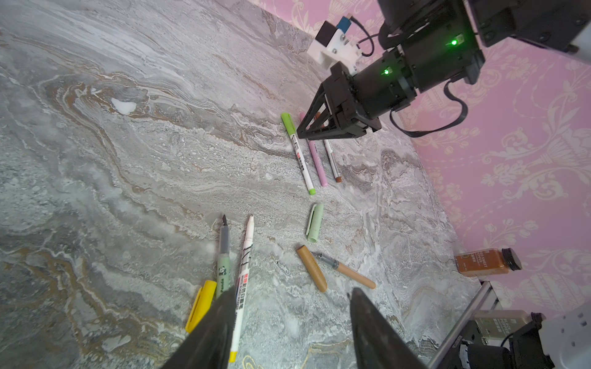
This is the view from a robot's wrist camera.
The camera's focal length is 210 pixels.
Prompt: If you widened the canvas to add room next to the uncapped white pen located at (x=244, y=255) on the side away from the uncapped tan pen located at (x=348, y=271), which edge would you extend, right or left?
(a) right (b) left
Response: b

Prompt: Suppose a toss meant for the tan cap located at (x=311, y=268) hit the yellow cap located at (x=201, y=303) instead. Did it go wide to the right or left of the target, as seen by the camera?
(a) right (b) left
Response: b

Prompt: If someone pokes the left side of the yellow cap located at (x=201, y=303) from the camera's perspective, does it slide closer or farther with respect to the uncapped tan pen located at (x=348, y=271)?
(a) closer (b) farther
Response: a

